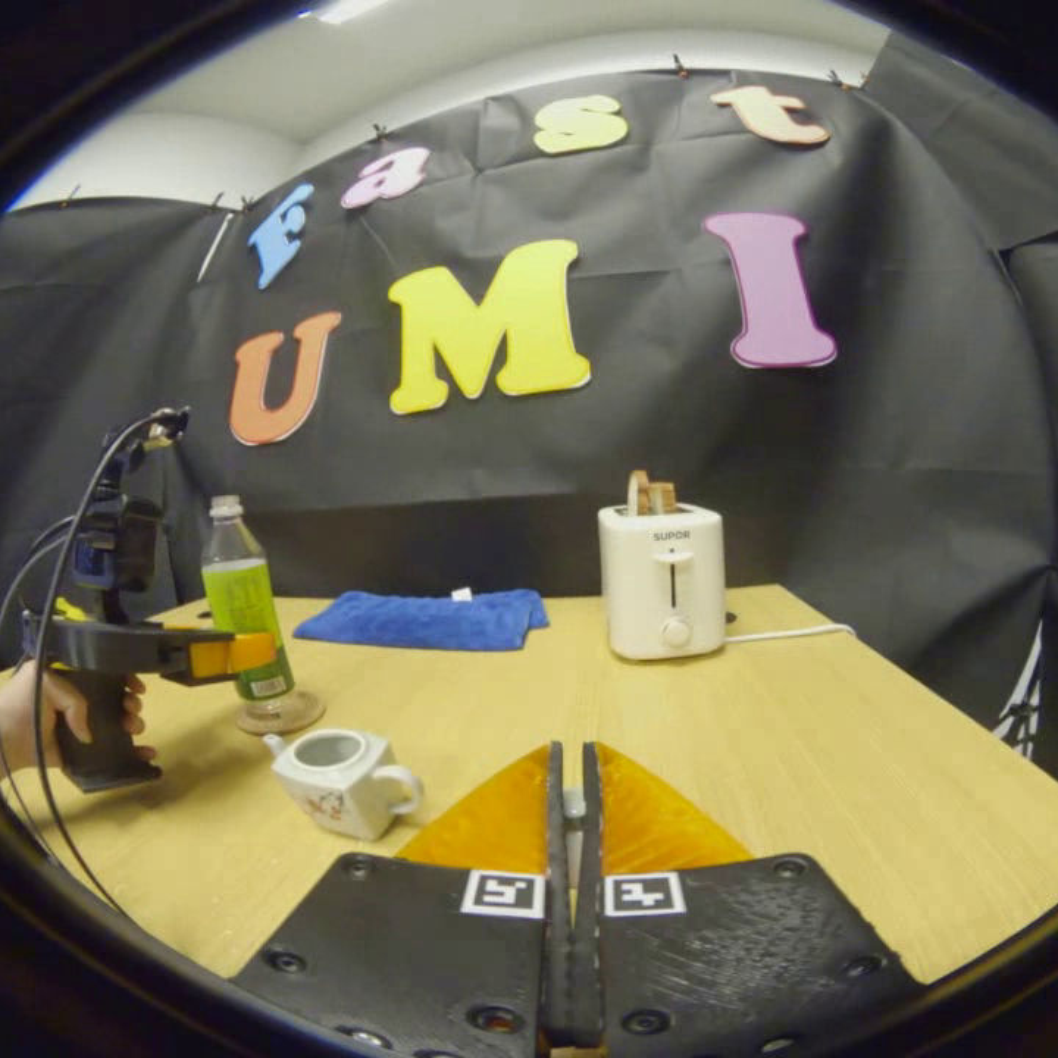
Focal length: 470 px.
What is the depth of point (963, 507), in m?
0.523
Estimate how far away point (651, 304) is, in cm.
61.9
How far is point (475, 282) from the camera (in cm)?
68.7
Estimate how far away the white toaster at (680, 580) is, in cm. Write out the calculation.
Real size ≈ 12.4 cm
Edge pixels: (603, 584), (723, 578)
Size in pixels = sqrt((723 - 603)^2 + (584 - 578)^2) = 120 px
Distance from the camera = focal length * real size / size in pixels = 470 * 12.4 / 120 = 48.6 cm
